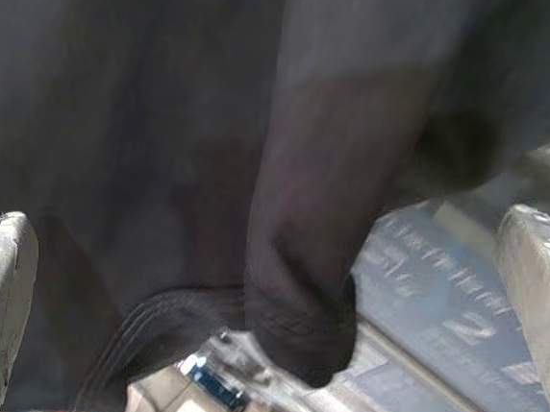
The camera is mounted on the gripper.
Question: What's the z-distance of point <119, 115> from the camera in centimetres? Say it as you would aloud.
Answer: thirteen centimetres

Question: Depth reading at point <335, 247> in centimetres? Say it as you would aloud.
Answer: eleven centimetres

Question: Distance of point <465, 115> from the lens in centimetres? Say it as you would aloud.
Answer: twelve centimetres

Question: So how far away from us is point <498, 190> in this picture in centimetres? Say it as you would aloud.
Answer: thirteen centimetres

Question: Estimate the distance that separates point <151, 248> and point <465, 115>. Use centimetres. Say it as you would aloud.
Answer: seven centimetres

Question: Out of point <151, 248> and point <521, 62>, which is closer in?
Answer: point <521, 62>

